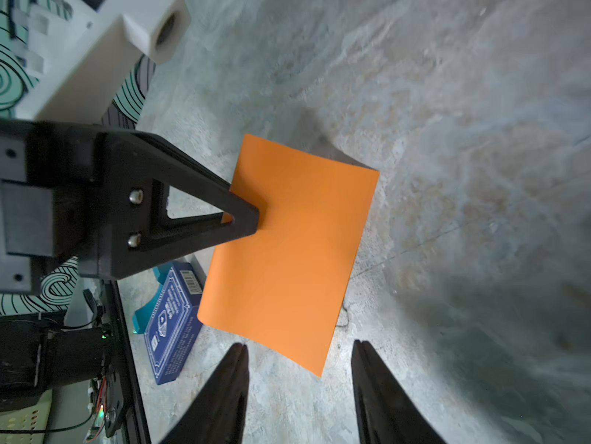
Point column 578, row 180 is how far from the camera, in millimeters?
Roughly 87 mm.
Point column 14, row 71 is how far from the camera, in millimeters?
Roughly 394 mm.
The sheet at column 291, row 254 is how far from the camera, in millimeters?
Roughly 156 mm.
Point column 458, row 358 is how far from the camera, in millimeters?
Roughly 103 mm.
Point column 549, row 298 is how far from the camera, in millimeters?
Roughly 89 mm.
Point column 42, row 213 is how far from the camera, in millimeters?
Roughly 104 mm.
